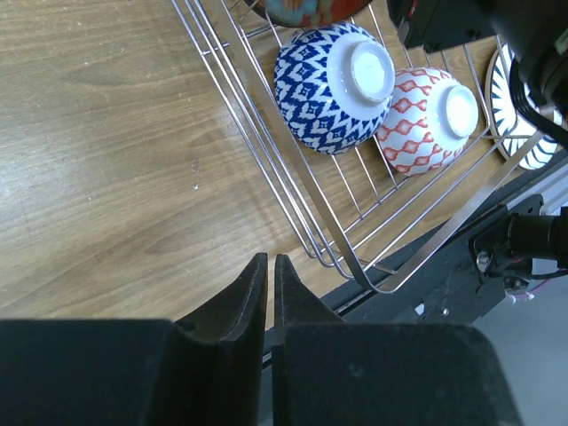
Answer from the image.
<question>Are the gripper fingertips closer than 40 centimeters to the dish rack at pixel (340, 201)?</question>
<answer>yes</answer>
